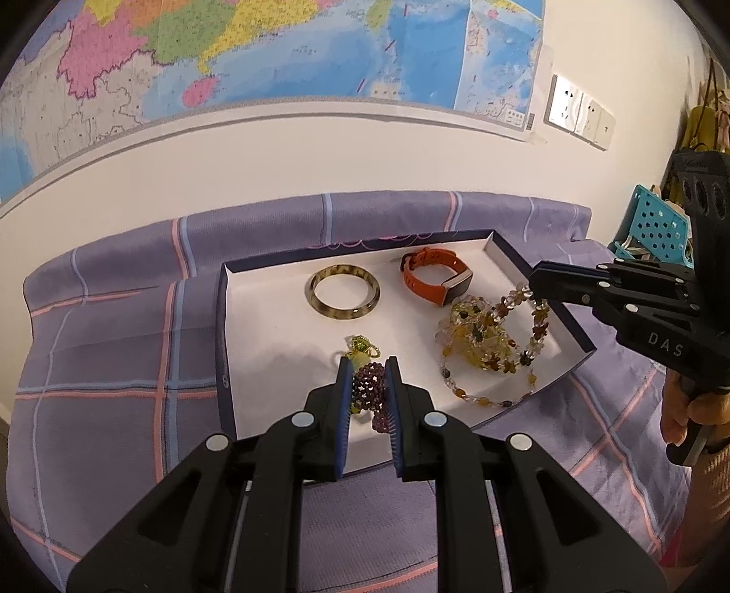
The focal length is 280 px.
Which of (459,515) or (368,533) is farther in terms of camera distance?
(368,533)

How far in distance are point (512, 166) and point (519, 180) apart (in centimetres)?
3.4

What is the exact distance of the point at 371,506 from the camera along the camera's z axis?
5.21 inches

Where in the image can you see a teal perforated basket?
(652, 233)

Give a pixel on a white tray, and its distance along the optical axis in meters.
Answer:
[273,329], 0.213 meters

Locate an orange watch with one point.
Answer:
[436,281]

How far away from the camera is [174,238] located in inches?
9.71

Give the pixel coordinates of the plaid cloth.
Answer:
(114, 364)

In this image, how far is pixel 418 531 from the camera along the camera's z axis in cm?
12.1

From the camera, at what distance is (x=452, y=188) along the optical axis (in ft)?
1.156

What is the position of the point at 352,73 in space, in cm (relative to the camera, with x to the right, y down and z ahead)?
(-1.4, -22.1, 21.5)

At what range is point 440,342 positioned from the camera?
22.0 centimetres

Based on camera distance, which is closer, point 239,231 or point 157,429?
point 157,429

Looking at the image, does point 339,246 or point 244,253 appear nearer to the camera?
point 339,246

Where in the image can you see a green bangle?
(343, 292)

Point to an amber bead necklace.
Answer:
(493, 336)

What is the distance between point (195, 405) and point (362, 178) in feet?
0.928

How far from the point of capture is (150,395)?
0.501 feet

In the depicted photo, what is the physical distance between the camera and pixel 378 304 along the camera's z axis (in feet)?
0.799

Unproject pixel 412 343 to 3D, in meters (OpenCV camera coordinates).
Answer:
(0.036, 0.038, 0.220)

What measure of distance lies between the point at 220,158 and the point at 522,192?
17.31 inches

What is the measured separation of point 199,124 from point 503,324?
1.166 feet

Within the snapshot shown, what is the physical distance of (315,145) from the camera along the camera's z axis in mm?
262
